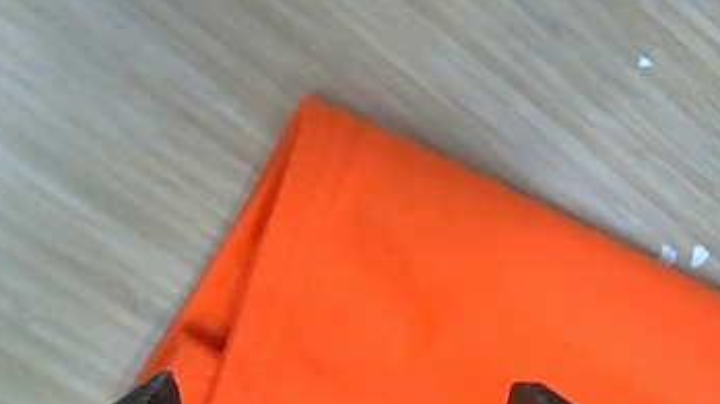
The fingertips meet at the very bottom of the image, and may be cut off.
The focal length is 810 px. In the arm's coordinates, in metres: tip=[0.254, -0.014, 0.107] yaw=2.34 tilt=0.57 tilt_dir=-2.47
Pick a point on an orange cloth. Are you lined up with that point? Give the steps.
Orange cloth: pixel (349, 345)
Where the gripper would land: (330, 261)
Gap right in the picture: about 0.006 m
Gap up in the picture: about -0.028 m
Picture right, in the arm's axes = (cos(yaw), sin(yaw)) = (cos(2.34), sin(2.34)) = (-0.696, 0.718)
Picture up, in the arm's axes = (-sin(yaw), cos(yaw)) = (-0.718, -0.696)
Move = gap right * picture right + gap up * picture up = 0.006 * (-0.696, 0.718) + (-0.028) * (-0.718, -0.696) = (0.016, 0.024) m
Goal = tip + move = (0.254, -0.014) + (0.016, 0.024) = (0.270, 0.010) m
Distance to move = sqrt(0.016^2 + 0.024^2) = 0.029 m
Lined up (within 0.02 m)? 0.029 >= 0.02, so no
